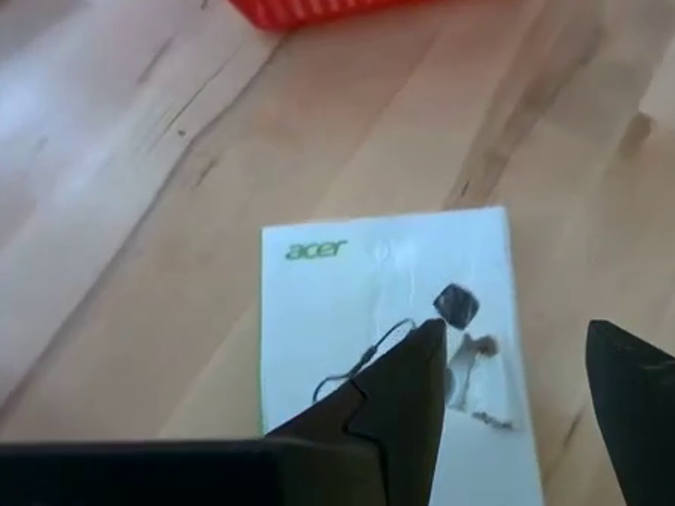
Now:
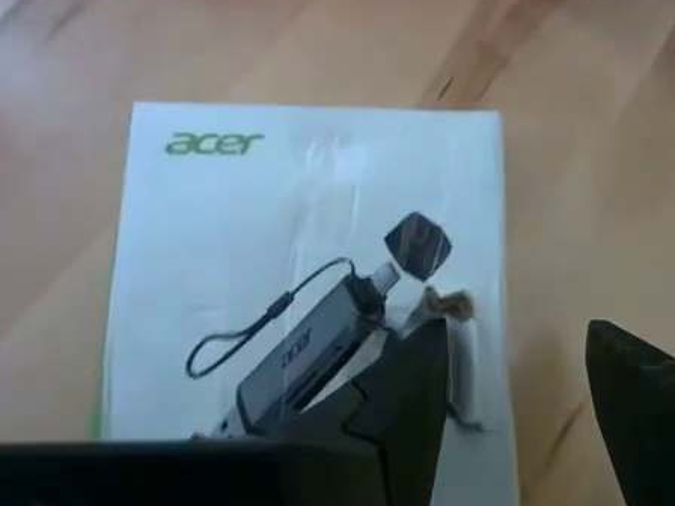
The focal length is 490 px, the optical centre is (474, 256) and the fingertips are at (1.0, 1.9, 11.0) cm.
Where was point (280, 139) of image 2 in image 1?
[359, 242]
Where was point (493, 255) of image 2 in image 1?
[508, 309]
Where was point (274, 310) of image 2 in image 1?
[365, 359]
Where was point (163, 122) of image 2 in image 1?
[282, 239]
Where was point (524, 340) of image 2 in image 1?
[538, 366]
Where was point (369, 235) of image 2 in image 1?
[423, 303]
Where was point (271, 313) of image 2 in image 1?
[363, 361]
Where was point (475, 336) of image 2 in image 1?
[501, 366]
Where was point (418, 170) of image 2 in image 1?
[451, 255]
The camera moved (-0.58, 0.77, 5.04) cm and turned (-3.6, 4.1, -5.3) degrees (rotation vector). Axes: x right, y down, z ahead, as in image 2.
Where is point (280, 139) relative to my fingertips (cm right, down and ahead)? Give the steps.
Match in image 1: (359, 242)
Lens distortion: small
Without the rotation = (359, 242) rotated by (3.6, -4.1, 5.3) degrees = (324, 198)
Disparity in y = 198 - 139 = 59 px
Pixels from centre = 198 - 256 = -58 px
Depth = (focal length * move down - pixels from centre * move ahead) / disparity = (490 * 0.77 - (-58) * 5.04) / 59 = (377.3 - (-292.32)) / 59 = 669.62 / 59 = 11.3 cm
Right of the camera = (x - centre x) * depth / focal length = (280 - 474) * 11.3 / 490 = -4.5 cm
Down from the camera = (y - centre y) * depth / focal length = (139 - 256) * 11.3 / 490 = -2.7 cm
From the fingertips = (right, down, depth) - fingertips = (-4.5, -2.7, 11.3) - (1.0, 1.9, 11.0) = (-5.5, -4.6, 0.3) cm
If I closed now, would that point be between the fingertips? no
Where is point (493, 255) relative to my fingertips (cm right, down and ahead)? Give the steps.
Match in image 1: (508, 309)
Lens distortion: small
Without the rotation = (508, 309) rotated by (3.6, -4.1, 5.3) degrees = (469, 279)
Disparity in x = 469 - 493 = -24 px
Pixels from centre = 469 - 474 = -5 px
Depth = (focal length * move right - pixels from centre * move ahead) / disparity = (490 * (-0.58) - (-5) * 5.04) / (-24) = (-284.2 - (-25.2)) / (-24) = -259 / (-24) = 10.8 cm
Right of the camera = (x - centre x) * depth / focal length = (493 - 474) * 10.8 / 490 = 0.4 cm
Down from the camera = (y - centre y) * depth / focal length = (255 - 256) * 10.8 / 490 = 0.0 cm
From the fingertips = (right, down, depth) - fingertips = (0.4, 0.0, 10.8) - (1.0, 1.9, 11.0) = (-0.6, -1.9, -0.2) cm
If I closed now, would that point be between the fingertips? no
